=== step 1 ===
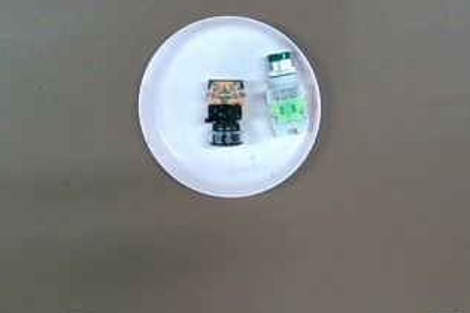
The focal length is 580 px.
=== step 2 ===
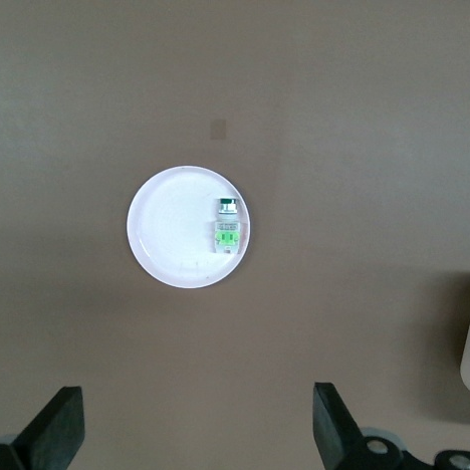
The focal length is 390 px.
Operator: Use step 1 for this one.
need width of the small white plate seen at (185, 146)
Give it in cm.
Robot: 18.6 centimetres
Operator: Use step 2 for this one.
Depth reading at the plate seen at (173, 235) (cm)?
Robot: 60.2 centimetres
